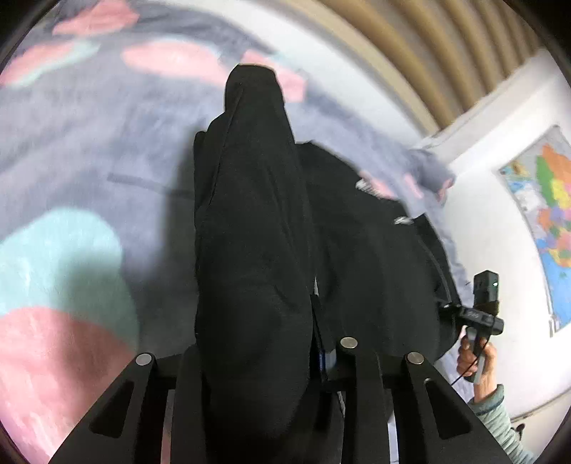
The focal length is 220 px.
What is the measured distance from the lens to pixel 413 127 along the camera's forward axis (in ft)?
2.80

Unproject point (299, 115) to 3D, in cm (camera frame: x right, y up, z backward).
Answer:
(4.5, 31.2, -47.3)

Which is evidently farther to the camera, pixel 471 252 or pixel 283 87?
pixel 471 252

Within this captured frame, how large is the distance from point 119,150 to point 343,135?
23.78 inches

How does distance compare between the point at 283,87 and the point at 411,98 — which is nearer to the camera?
the point at 283,87

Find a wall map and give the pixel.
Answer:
(546, 213)

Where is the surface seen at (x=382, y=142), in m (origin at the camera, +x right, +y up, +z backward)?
(0.413, 0.412, -0.772)

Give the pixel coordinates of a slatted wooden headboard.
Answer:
[410, 53]

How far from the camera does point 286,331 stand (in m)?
0.08

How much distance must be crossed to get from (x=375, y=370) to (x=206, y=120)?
0.33 metres

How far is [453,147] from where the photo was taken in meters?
0.80

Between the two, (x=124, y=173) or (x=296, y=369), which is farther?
(x=124, y=173)

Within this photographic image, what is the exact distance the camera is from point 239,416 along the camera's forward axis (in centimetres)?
5.4

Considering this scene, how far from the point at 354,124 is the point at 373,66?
26.4cm

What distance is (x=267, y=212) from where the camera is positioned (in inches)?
4.15

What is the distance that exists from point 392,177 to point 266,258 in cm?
74.7

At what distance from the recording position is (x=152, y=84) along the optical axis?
0.23 m

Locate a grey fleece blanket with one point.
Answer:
(89, 150)

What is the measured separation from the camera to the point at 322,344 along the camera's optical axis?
79 mm

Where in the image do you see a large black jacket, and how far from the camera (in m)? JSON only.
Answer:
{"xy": [249, 232], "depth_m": 0.095}

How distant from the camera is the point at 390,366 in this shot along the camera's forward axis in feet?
0.22
